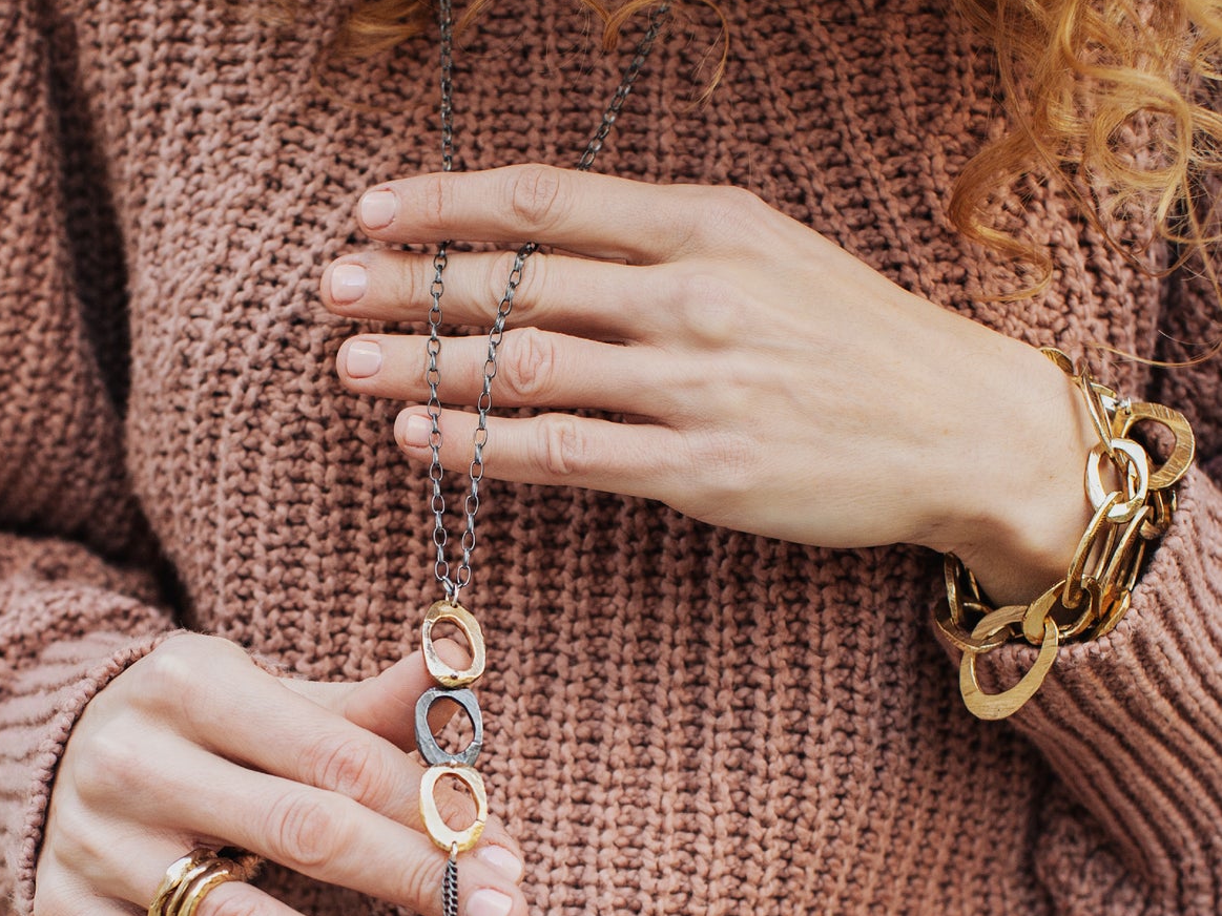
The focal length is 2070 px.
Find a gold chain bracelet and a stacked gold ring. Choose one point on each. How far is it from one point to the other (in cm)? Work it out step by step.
Gold chain bracelet: pixel (1092, 555), depth ≈ 49.4 cm
Stacked gold ring: pixel (194, 890), depth ≈ 47.8 cm
Difference in the image plane ≈ 22.6 cm
Depth difference = 49.4 - 47.8 = 1.6 cm
Distance = √(difference in the image plane² + depth difference²) = √(22.6² + 1.6²) = 22.7 cm
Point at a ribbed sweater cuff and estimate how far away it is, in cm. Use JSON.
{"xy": [45, 744], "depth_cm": 50.6}
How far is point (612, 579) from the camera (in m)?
0.52
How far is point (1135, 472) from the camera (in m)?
0.49
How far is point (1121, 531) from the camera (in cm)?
49.0
